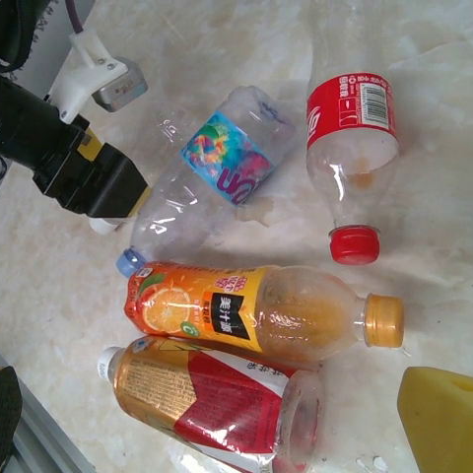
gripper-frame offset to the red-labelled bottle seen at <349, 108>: Right 9.5 cm, up 4.0 cm and forward 20.1 cm.
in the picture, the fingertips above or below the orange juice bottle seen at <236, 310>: Below.
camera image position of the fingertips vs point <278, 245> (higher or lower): Lower.
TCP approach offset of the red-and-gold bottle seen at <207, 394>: 10.7 cm.
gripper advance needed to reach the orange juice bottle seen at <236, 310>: 14.1 cm.
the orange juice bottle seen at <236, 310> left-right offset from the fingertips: Right 2.0 cm.
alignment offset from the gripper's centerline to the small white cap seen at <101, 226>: Left 11.3 cm and down 9.6 cm.
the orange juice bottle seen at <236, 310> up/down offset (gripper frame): Down 8.0 cm.
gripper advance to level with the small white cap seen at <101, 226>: 31.6 cm.
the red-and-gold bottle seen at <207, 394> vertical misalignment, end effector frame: Down 11.9 cm.
